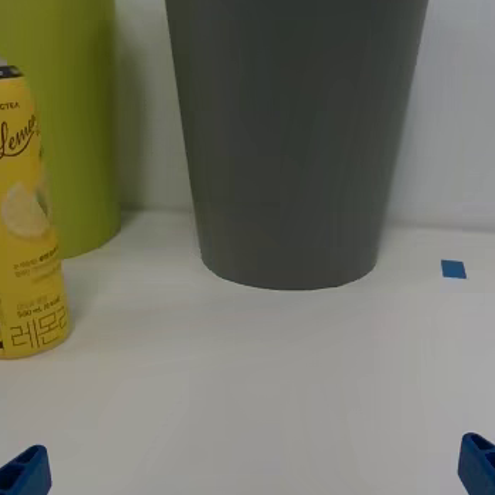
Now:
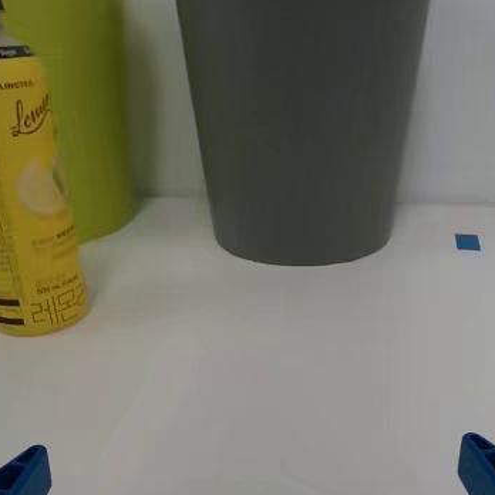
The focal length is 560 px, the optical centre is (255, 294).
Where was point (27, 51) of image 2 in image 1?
[14, 72]
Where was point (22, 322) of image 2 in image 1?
[1, 345]
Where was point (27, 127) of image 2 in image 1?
[12, 149]
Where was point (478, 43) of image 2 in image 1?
[469, 70]
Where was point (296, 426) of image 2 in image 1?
[279, 462]
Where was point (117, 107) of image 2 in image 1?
[105, 123]
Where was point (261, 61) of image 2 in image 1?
[252, 86]
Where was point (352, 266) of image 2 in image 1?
[338, 292]
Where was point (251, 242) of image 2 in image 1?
[237, 264]
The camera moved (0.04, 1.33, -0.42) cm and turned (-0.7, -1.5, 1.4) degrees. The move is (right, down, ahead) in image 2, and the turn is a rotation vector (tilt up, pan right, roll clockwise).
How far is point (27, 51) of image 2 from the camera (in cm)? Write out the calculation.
Same point in image 1: (14, 72)
Lens distortion: small
With the camera's turn undone = (14, 72) rotated by (0.7, 1.5, -1.4) degrees = (25, 72)
Parallax in y = 72 - 51 = 21 px
Pixels from centre = 72 - 294 = -222 px
Depth = (focal length * move down - pixels from centre * move ahead) / parallax = (560 * 1.33 - (-222) * (-0.42)) / 21 = (744.8 - 93.24) / 21 = 651.56 / 21 = 31.0 cm
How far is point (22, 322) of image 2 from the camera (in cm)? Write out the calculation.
Same point in image 1: (1, 345)
Lens distortion: small
With the camera's turn undone = (1, 345) rotated by (0.7, 1.5, -1.4) degrees = (20, 344)
Parallax in y = 344 - 322 = 22 px
Pixels from centre = 344 - 294 = 50 px
Depth = (focal length * move down - pixels from centre * move ahead) / parallax = (560 * 1.33 - 50 * (-0.42)) / 22 = (744.8 - (-21)) / 22 = 765.8 / 22 = 34.8 cm
